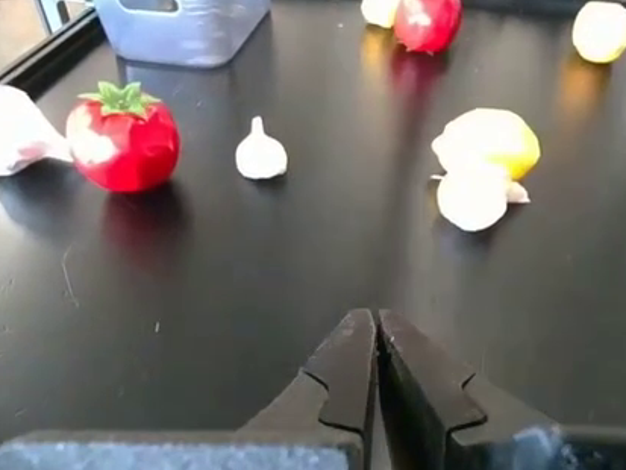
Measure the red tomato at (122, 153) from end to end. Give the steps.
Real span: about 6.6 cm
Edges: (122, 88), (122, 191)
Span in pixels = 191 - 88 = 103 px
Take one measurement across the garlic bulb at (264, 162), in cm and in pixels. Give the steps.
Real span: about 3.3 cm
Edges: (245, 138), (275, 177)
Span in pixels = sqrt((275 - 245)^2 + (177 - 138)^2) = 49 px
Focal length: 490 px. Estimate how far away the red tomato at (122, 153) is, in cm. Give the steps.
Distance = focal length * real span / span in pixels = 490 * 6.6 / 103 = 31.4 cm
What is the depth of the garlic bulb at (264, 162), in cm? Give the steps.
Distance = focal length * real span / span in pixels = 490 * 3.3 / 49 = 33.0 cm
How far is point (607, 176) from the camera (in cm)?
35.9
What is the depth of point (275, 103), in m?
0.42
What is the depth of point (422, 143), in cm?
38.6
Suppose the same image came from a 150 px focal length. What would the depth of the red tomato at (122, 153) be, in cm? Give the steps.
Distance = focal length * real span / span in pixels = 150 * 6.6 / 103 = 9.6 cm
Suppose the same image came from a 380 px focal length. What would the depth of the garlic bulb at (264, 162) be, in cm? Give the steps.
Distance = focal length * real span / span in pixels = 380 * 3.3 / 49 = 25.6 cm
